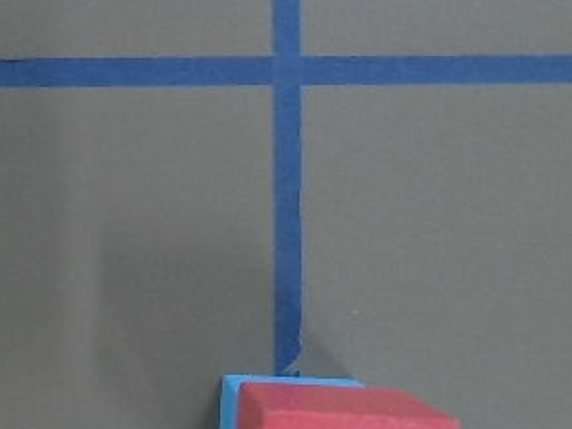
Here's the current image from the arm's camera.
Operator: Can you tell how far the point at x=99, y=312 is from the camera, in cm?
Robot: 30.8 cm
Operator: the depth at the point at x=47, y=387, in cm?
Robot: 30.5 cm
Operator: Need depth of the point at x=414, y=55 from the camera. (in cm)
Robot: 32.8 cm
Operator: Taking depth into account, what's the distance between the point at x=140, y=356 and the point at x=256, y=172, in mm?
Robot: 76 mm
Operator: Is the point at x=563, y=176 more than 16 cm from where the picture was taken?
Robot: yes
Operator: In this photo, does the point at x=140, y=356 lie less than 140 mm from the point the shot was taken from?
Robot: no
